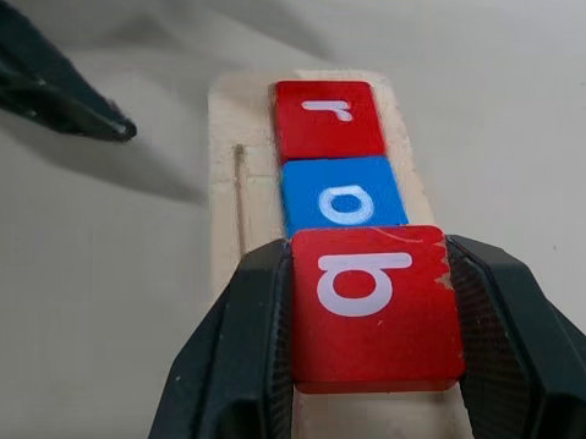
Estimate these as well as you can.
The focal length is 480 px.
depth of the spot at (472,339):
8 centimetres.
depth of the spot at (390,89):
16 centimetres.
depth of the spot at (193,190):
13 centimetres.
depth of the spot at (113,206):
13 centimetres.
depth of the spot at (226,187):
14 centimetres.
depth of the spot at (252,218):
13 centimetres.
